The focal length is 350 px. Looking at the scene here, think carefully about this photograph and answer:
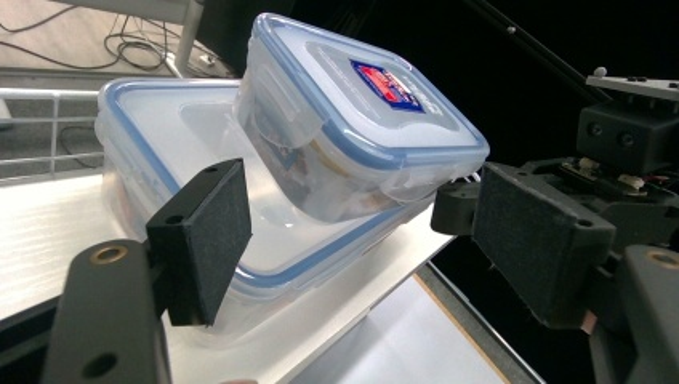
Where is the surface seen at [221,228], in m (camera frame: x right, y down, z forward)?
(-0.030, 0.009, 0.089)

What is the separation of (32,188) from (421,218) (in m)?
0.293

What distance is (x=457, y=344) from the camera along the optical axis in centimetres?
54.3

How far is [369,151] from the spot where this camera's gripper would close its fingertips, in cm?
2.5

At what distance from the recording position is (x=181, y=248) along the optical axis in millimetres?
72

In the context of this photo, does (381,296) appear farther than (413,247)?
No

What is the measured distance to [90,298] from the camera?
0.058m

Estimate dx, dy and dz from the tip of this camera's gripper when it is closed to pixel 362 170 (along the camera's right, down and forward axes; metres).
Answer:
(0.004, -0.004, 0.024)

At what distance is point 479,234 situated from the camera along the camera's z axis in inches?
4.39

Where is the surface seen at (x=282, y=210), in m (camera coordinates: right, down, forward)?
(-0.025, 0.008, 0.155)

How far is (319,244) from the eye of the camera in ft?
0.497

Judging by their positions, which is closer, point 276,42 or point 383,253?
point 276,42

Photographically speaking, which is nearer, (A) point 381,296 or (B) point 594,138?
(B) point 594,138

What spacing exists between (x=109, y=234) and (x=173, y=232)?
0.449 ft

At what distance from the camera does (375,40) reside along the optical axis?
139.0 cm

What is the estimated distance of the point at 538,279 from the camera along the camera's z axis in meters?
0.082

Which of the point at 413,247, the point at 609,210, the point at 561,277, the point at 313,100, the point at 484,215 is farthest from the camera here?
the point at 413,247

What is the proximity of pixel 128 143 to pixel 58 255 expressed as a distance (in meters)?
0.069

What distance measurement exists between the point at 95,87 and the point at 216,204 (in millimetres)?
1765

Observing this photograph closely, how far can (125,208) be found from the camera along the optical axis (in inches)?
6.56

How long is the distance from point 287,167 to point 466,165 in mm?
103

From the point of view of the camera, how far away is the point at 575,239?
0.072m

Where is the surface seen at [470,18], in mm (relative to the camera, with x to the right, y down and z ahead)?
(434, -580, 1151)

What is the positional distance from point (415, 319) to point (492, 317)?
1.179 metres

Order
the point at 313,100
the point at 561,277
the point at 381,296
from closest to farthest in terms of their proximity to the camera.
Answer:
the point at 561,277 → the point at 313,100 → the point at 381,296

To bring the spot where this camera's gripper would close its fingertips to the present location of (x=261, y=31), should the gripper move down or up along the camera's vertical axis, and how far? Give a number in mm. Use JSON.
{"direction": "up", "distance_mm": 61}

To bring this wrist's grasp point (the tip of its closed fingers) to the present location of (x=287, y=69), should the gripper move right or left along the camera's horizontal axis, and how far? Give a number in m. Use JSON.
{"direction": "left", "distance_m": 0.024}
